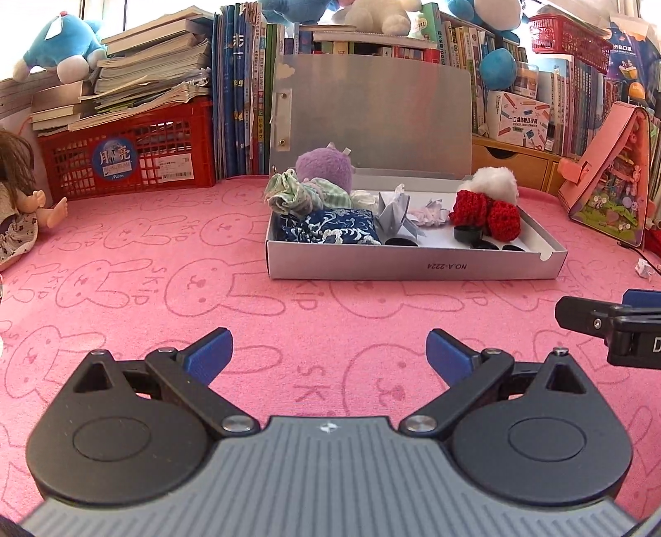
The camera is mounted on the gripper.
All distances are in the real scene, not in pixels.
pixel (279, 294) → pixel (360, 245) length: 7 centimetres
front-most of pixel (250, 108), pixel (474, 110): Pixel (250, 108)
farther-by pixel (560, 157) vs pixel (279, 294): 23 centimetres
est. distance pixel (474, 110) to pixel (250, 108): 40 centimetres
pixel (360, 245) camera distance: 24 centimetres
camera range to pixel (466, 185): 35 centimetres
